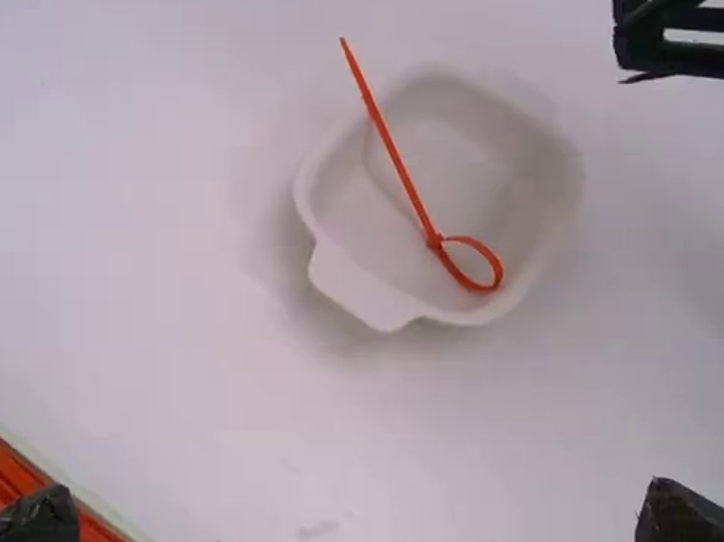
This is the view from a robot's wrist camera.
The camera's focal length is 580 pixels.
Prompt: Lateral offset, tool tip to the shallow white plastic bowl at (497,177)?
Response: Looks like 9.8 centimetres to the right.

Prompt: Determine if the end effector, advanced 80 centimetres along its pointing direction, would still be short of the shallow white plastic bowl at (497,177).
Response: No

